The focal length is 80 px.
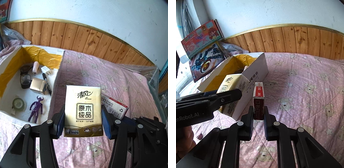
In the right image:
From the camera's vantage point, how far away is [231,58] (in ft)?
1.513

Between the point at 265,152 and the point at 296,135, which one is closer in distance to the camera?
the point at 296,135

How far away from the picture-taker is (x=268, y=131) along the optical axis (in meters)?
0.069

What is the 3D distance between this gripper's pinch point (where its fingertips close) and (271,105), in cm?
16.6

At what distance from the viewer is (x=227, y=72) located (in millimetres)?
458

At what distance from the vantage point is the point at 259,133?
21.6 centimetres

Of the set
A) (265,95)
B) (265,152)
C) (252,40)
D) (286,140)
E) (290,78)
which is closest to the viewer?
(286,140)

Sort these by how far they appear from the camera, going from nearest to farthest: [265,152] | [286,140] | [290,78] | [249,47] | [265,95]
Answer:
1. [286,140]
2. [265,152]
3. [265,95]
4. [290,78]
5. [249,47]

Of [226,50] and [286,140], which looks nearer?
[286,140]

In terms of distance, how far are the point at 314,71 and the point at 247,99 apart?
361 millimetres

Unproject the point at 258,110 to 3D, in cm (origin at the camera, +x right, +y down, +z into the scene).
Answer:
(-0.1, 3.3, 9.9)

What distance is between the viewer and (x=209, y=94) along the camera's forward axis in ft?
0.441

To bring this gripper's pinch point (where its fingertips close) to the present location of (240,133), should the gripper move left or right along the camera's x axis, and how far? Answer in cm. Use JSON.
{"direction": "left", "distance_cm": 1.7}

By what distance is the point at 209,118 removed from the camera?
0.061 m

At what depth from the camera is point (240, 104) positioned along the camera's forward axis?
0.271 meters

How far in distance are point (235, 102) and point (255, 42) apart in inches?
26.02

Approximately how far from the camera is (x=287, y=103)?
10.70 inches

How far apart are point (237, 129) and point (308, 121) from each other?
232 millimetres

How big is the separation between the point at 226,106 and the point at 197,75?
807mm

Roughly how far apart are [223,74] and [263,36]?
0.440 metres

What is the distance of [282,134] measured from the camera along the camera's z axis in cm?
6.1

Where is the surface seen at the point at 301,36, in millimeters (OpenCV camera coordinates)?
(283, -326, 423)

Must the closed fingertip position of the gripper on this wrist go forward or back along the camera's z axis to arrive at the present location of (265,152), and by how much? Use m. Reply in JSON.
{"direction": "forward", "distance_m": 0.037}

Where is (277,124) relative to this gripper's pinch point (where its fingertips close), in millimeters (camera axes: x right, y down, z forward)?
(21, 0, -52)

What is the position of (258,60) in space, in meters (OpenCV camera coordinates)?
(-0.005, -0.098, 0.328)

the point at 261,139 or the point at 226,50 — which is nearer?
the point at 261,139

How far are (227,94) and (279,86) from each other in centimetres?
26.9
